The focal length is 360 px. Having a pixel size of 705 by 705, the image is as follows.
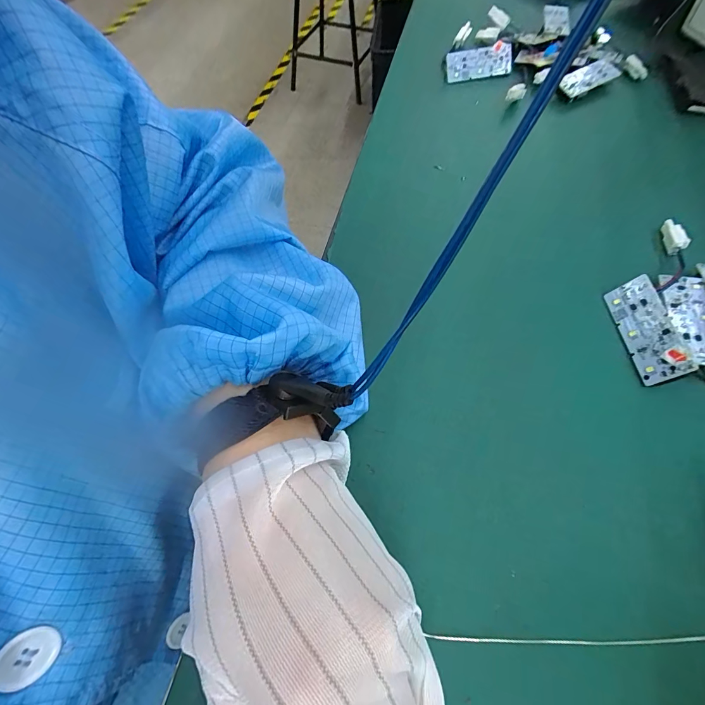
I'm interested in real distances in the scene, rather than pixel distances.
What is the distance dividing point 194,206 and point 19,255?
0.11 m

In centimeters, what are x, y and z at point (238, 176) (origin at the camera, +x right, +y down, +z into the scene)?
(-7.2, -11.2, 23.2)

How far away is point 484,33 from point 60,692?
0.60 meters

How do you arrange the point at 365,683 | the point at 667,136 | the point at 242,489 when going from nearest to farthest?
the point at 365,683
the point at 242,489
the point at 667,136

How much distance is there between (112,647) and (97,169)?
0.649 ft

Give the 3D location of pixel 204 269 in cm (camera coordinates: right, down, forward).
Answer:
(-8.1, -4.5, 19.9)

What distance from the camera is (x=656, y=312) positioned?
0.21 meters

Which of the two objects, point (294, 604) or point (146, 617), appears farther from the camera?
point (146, 617)

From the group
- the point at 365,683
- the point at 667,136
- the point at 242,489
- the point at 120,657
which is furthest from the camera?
the point at 667,136

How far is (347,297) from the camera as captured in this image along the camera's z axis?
0.22 meters

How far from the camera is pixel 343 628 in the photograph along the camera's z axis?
0.10 meters

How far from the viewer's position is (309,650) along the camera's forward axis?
98mm

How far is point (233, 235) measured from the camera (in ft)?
0.66

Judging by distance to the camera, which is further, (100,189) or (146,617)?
(146,617)

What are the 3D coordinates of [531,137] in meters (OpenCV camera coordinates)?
(0.176, -0.212, 0.358)

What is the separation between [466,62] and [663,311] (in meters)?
0.31

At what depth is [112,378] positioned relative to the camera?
0.15m

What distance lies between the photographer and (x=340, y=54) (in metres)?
2.00

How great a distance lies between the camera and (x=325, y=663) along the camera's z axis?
0.317 feet

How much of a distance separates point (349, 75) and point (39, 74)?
2.09m

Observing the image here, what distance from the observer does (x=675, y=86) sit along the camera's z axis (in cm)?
34.1

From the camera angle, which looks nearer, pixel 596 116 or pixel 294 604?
pixel 294 604
